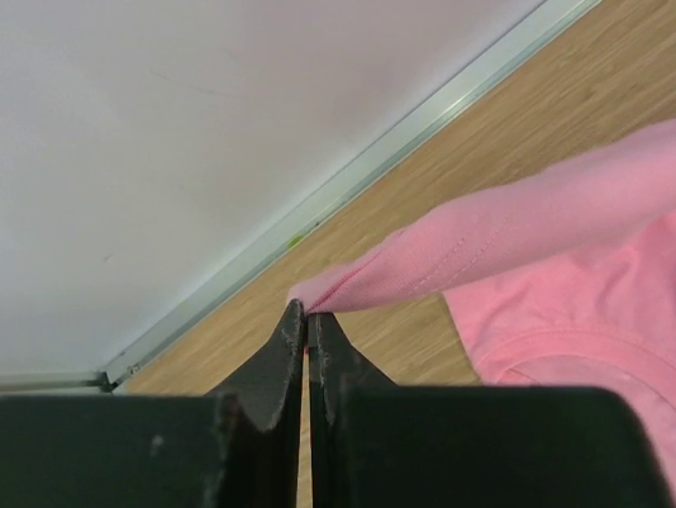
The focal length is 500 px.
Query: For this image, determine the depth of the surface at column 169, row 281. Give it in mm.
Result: 479mm.
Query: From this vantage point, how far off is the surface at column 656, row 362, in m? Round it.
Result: 0.31m.
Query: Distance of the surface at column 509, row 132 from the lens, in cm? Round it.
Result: 37cm.
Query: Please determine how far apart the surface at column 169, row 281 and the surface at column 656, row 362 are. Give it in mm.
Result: 400mm.
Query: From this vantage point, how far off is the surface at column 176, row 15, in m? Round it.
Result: 0.26m.
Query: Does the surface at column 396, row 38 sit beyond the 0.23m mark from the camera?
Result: Yes.
